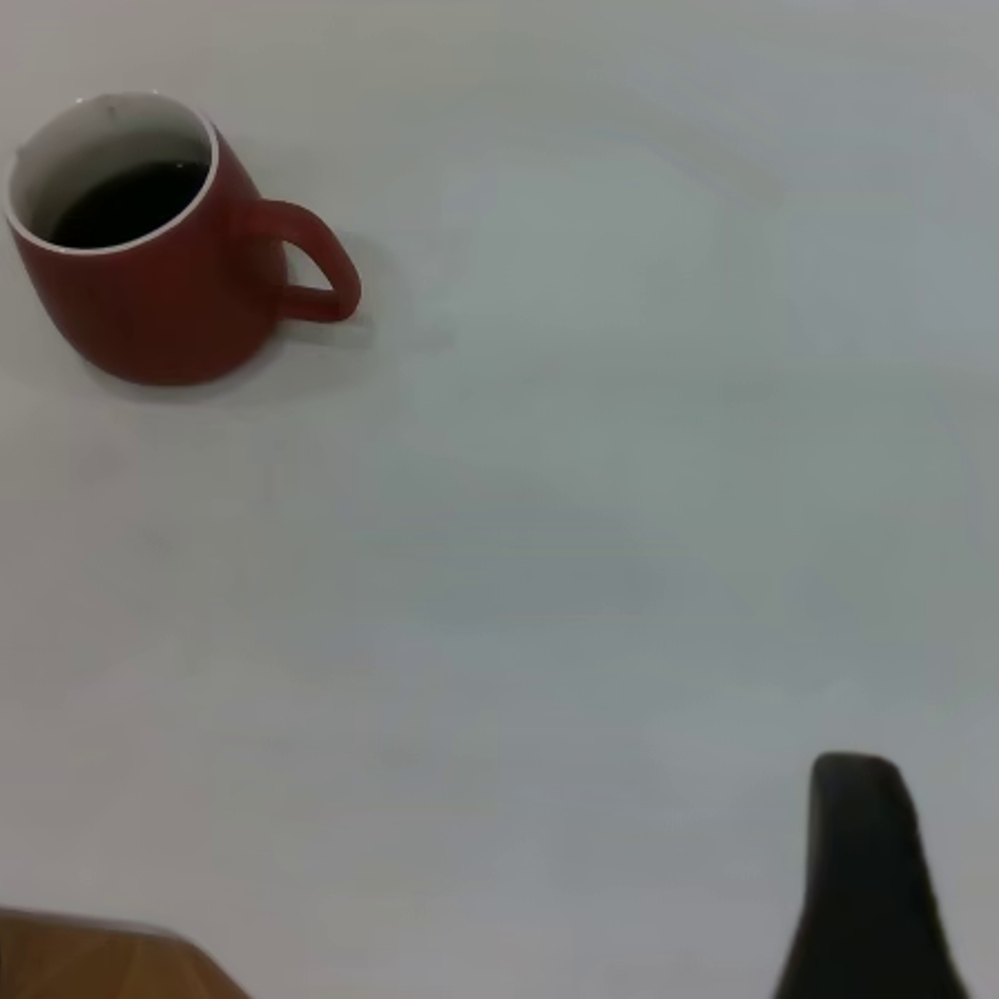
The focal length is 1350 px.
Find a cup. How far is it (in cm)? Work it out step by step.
Location: (152, 297)
Opposite edges: (109, 95), (235, 366)
Size in the image = √((235 − 109)² + (366 − 95)²) = 299 px
Actual size ≈ 11.4 cm
Depth = focal length × actual size ÷ size in the image = 1350 × 11.4 ÷ 299 = 51.5 cm
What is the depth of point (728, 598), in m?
0.519
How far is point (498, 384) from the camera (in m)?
0.567
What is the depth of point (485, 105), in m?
0.642
